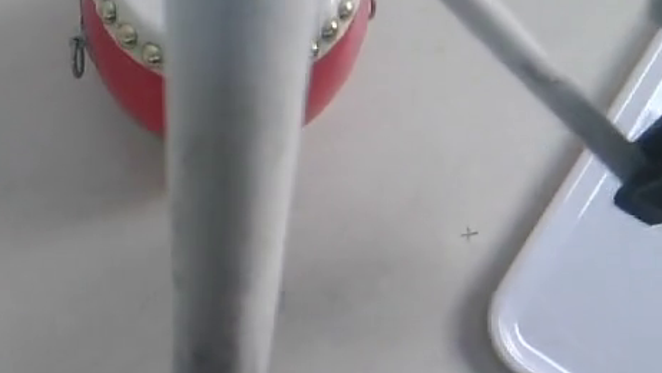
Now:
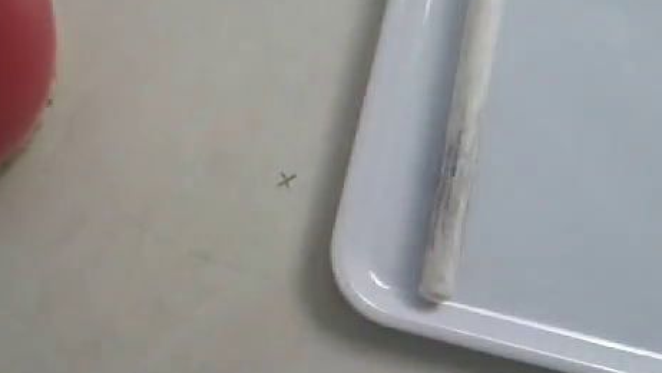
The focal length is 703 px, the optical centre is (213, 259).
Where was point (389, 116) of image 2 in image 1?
[568, 215]
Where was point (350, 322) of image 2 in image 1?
[485, 362]
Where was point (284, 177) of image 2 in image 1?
[468, 231]
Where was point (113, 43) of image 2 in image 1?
[370, 80]
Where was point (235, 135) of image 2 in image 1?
[442, 184]
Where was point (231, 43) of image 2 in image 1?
[462, 114]
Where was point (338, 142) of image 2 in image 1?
[521, 220]
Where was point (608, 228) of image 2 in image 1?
out of view
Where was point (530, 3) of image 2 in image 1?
out of view
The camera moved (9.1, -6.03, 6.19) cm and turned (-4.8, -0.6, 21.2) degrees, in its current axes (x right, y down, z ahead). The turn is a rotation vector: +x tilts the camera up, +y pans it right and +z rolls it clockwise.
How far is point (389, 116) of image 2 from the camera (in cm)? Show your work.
Match in image 1: (568, 215)
Lens distortion: small
Without the rotation = (568, 215) rotated by (4.8, 0.6, -21.2) degrees = (531, 26)
Disparity in x = 531 - 389 = 142 px
Pixels from centre = 531 - 213 = 318 px
Depth = (focal length * move right - pixels from centre * move ahead) / disparity = (703 * 9.1 - 318 * 6.19) / 142 = (6397.3 - 1968.42) / 142 = 4428.88 / 142 = 31.2 cm
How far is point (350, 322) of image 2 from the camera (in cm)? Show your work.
Match in image 1: (485, 362)
Lens distortion: small
Without the rotation = (485, 362) rotated by (4.8, 0.6, -21.2) degrees = (501, 198)
Disparity in x = 501 - 350 = 151 px
Pixels from centre = 501 - 213 = 288 px
Depth = (focal length * move right - pixels from centre * move ahead) / disparity = (703 * 9.1 - 288 * 6.19) / 151 = (6397.3 - 1782.72) / 151 = 4614.58 / 151 = 30.6 cm
